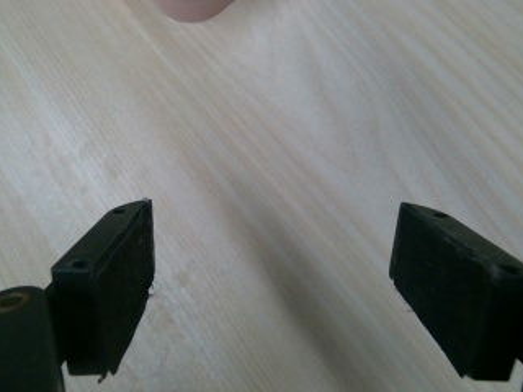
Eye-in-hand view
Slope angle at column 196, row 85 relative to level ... 0°
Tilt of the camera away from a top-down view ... 4°
